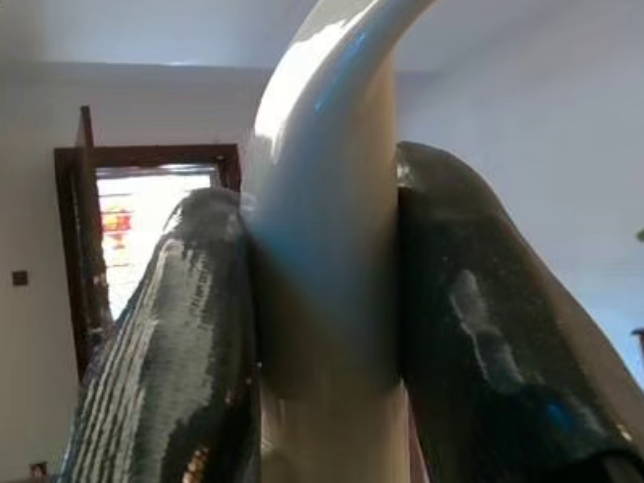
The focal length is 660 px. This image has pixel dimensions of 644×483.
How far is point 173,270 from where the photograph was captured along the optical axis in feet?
0.222

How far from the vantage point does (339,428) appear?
87 millimetres

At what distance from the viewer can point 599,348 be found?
0.219 feet

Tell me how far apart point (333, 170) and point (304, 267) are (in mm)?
12

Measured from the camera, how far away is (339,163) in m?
0.074

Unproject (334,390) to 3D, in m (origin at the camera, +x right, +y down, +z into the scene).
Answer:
(0.002, 0.019, 0.085)

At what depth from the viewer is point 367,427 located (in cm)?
8.8

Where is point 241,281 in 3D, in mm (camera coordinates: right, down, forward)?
(-9, 4, 71)

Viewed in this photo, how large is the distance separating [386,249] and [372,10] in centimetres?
2.8

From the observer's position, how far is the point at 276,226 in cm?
7.7

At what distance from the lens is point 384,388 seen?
86 millimetres

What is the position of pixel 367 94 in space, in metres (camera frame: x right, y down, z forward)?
(0.005, -0.016, 0.072)

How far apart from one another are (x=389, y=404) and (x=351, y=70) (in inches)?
1.74

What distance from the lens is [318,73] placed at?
2.79 inches

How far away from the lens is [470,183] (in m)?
0.082
